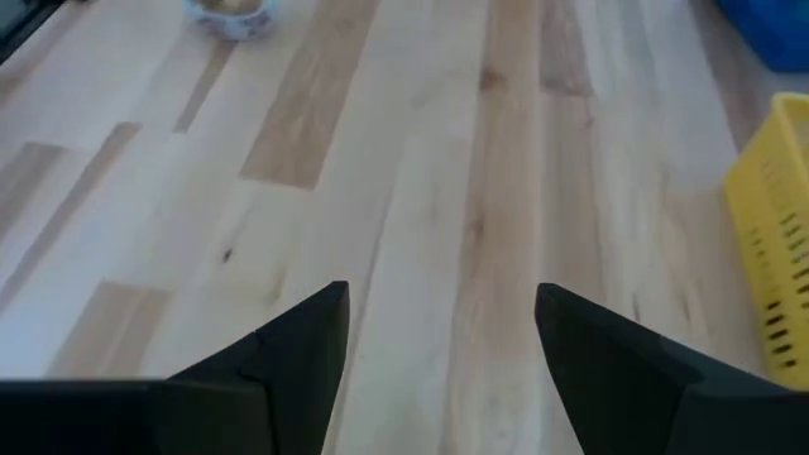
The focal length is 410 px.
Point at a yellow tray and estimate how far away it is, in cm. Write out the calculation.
Location: (767, 177)
Endpoints: (766, 120), (766, 357)
Size in the image = 357 - 120 = 237 px
True size ≈ 12.5 cm
Distance = focal length * true size / size in the image = 410 * 12.5 / 237 = 21.6 cm
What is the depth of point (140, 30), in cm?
29.9
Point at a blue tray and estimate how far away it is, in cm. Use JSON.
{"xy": [771, 20], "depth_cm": 30.6}
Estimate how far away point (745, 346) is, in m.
0.205
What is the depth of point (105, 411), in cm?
3.6
